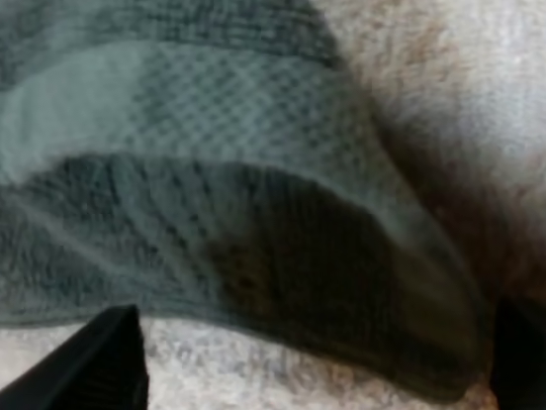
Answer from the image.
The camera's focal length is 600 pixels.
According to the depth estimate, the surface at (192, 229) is 13 centimetres from the camera.
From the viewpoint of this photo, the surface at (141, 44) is 12 centimetres away.
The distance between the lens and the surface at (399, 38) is 12 centimetres.
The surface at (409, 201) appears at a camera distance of 12 centimetres.
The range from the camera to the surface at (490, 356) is 12 centimetres.
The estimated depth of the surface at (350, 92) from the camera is 12 centimetres.
